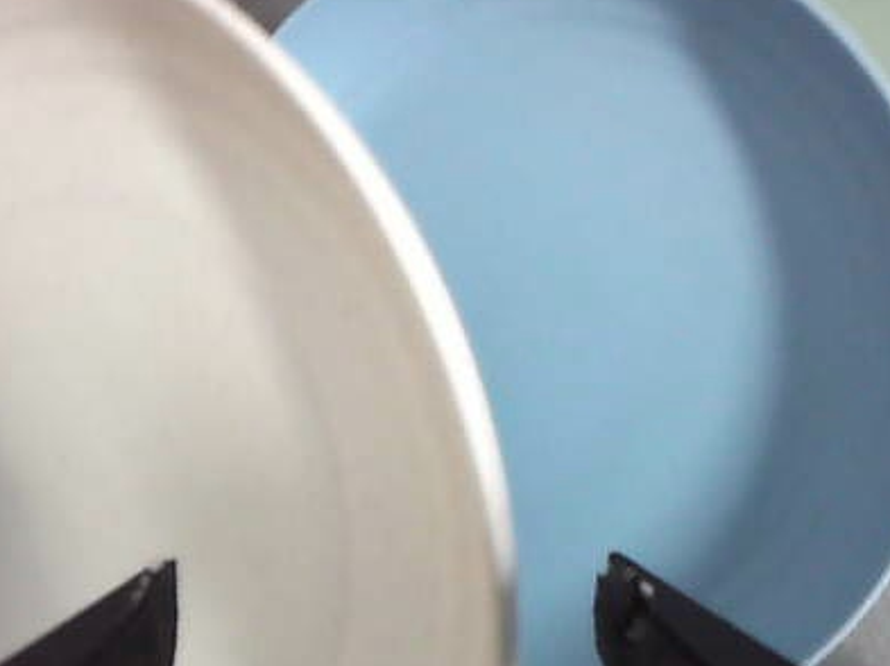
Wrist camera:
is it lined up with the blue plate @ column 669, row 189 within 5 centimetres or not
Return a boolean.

false

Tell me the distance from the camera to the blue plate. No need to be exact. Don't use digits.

twenty-five centimetres

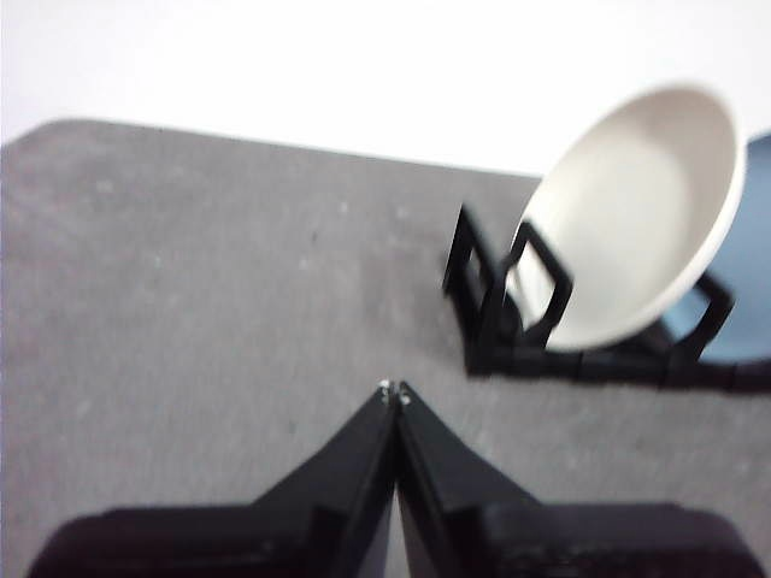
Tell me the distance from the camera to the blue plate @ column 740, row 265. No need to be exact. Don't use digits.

forty-four centimetres

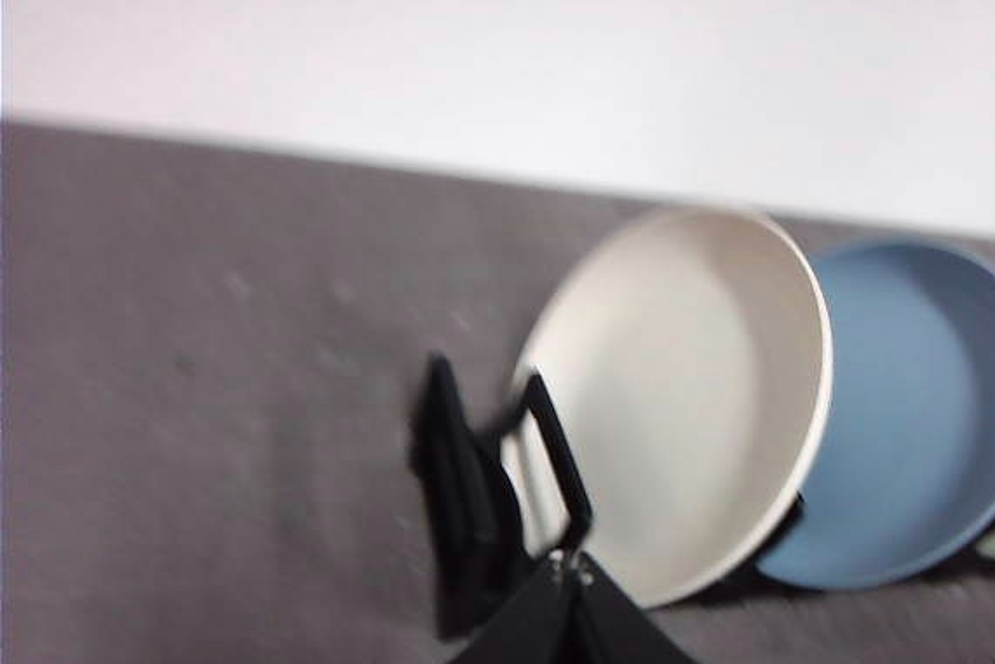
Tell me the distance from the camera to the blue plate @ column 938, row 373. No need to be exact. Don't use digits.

forty-three centimetres

